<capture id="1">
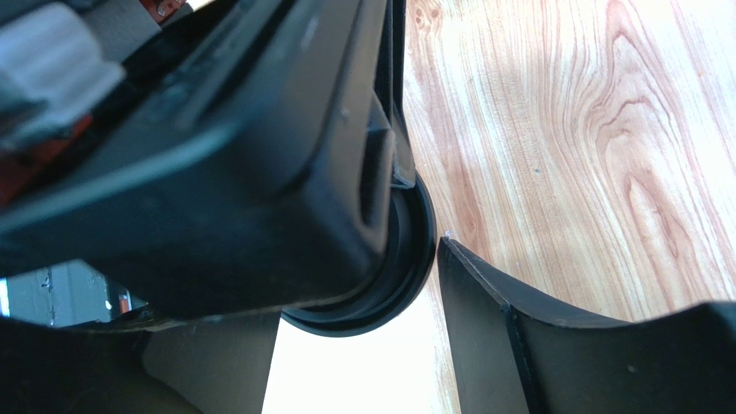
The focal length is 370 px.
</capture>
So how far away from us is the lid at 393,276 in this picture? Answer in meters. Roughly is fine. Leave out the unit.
0.14
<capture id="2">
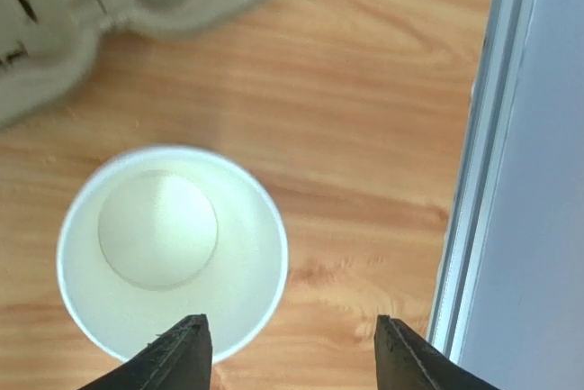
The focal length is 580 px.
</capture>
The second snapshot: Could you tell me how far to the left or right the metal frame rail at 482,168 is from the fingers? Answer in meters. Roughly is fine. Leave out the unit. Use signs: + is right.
0.15
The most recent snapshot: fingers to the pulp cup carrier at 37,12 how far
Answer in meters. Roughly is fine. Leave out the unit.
0.25
